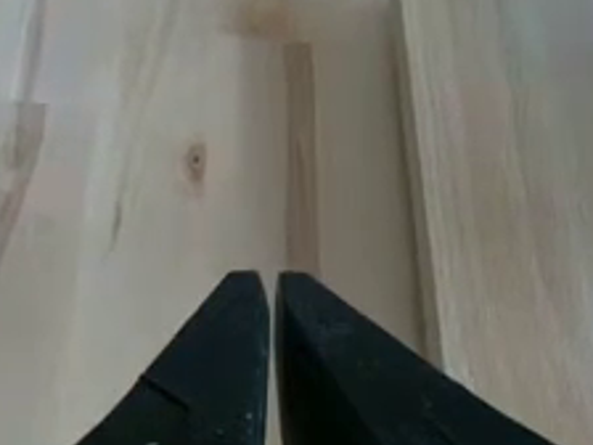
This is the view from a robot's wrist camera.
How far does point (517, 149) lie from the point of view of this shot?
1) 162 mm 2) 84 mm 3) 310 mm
3
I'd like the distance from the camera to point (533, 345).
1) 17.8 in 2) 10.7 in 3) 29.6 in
2
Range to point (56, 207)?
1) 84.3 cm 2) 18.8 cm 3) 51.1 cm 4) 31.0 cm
4
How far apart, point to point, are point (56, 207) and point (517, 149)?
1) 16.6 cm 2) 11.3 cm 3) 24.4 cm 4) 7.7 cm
1
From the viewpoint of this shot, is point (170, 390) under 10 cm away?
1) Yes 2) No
1
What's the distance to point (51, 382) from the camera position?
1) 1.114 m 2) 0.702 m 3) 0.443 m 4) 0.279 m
4
